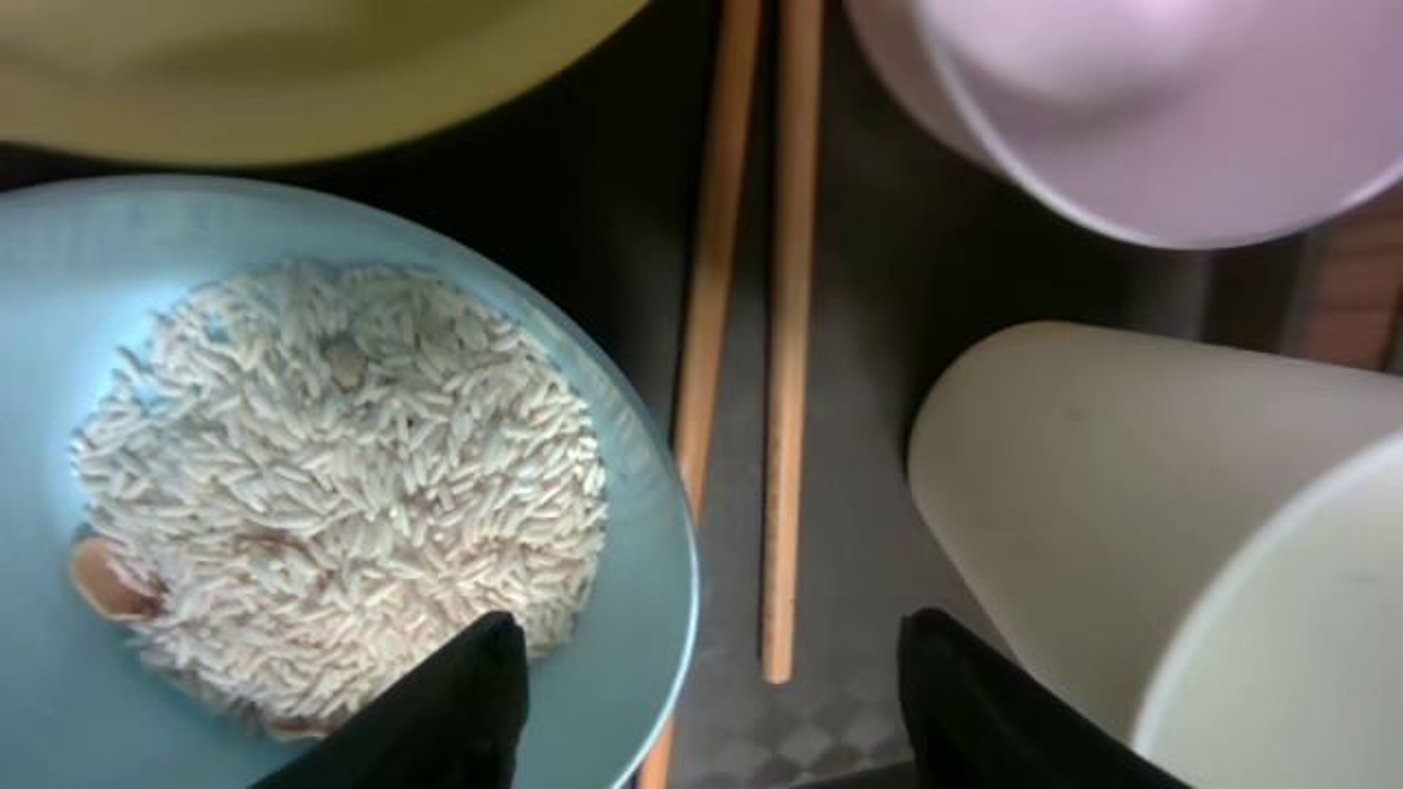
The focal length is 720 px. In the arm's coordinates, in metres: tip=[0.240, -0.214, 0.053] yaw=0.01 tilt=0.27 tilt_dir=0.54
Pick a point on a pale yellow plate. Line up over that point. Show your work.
Pale yellow plate: pixel (158, 79)
Spot straight below the gripper: (657, 527)
Error right in the image: about -0.070 m
Error up in the image: about 0.073 m
Image right, in the arm's axes = (cos(yaw), sin(yaw)) = (cos(0.01), sin(0.01)) = (1.000, 0.010)
Image up, in the arm's axes = (-sin(yaw), cos(yaw)) = (-0.010, 1.000)
Move = error right * image right + error up * image up = -0.070 * (1.000, 0.010) + 0.073 * (-0.010, 1.000) = (-0.071, 0.072) m
Goal = tip + move = (0.240, -0.214) + (-0.071, 0.072) = (0.169, -0.142) m
Distance to move = sqrt((-0.071)^2 + 0.072^2) = 0.101 m
Lined up to begin with (within 0.02 m)? 0.101 >= 0.02, so no
